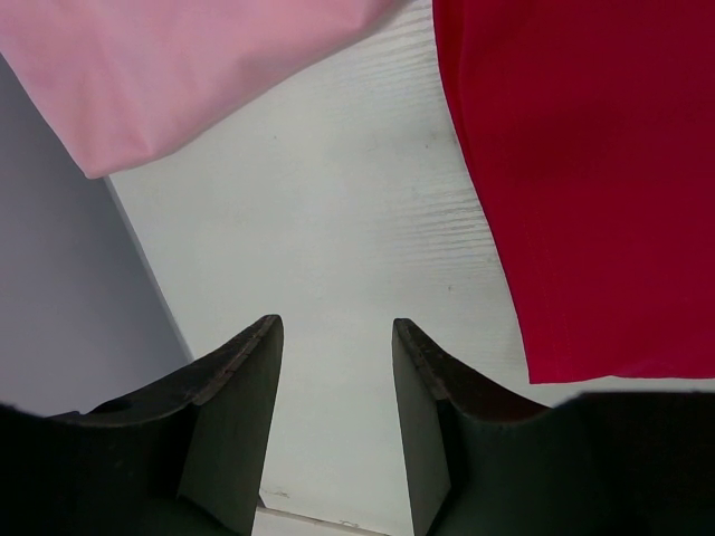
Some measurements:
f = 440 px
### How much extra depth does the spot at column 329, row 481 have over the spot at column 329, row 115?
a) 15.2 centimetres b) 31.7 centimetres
a)

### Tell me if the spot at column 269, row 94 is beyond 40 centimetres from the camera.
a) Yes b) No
b)

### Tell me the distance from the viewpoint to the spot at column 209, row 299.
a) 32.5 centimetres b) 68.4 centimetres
a)

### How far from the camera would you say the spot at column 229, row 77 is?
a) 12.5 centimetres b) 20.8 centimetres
b)

